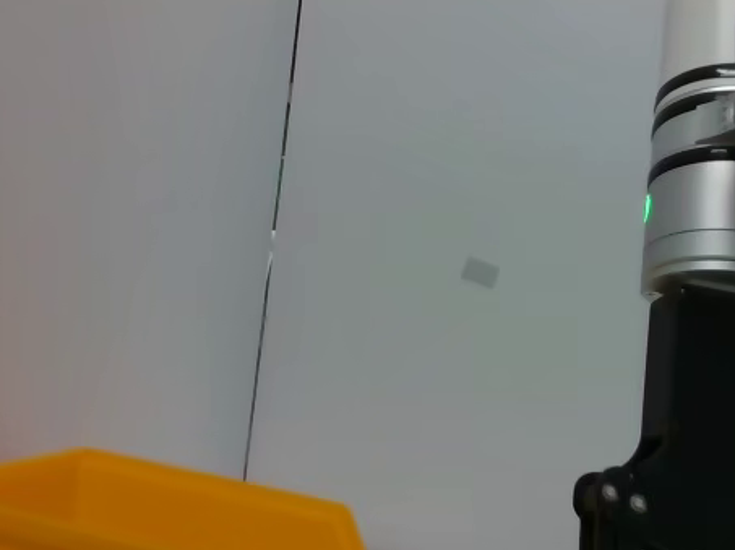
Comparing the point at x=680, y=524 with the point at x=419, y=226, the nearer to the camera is the point at x=680, y=524.
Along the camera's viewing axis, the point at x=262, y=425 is 921 mm out.
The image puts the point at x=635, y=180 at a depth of 830 mm.
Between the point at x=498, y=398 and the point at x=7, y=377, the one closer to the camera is the point at x=7, y=377.
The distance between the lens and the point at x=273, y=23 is 899 mm.
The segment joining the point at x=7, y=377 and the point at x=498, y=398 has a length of 416 mm.
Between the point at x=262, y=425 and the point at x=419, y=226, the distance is 238 mm.
